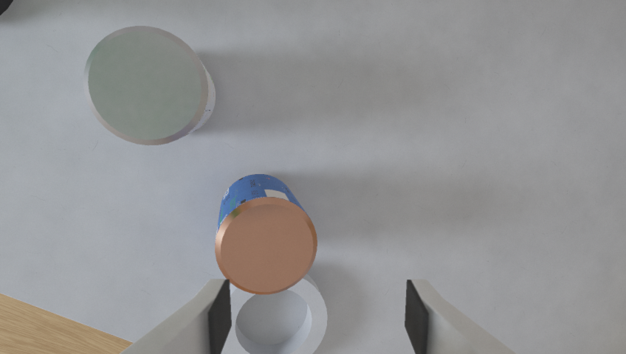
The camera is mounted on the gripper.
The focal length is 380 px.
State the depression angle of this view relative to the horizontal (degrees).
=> 75 deg
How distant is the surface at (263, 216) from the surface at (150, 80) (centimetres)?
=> 11.5 cm
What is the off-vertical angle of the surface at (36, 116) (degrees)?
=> 90 deg
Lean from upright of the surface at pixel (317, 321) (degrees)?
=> 90 deg
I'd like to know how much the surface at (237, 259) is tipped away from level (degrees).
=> 0 deg
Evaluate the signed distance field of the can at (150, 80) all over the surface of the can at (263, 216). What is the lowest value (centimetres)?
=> 6.0 cm
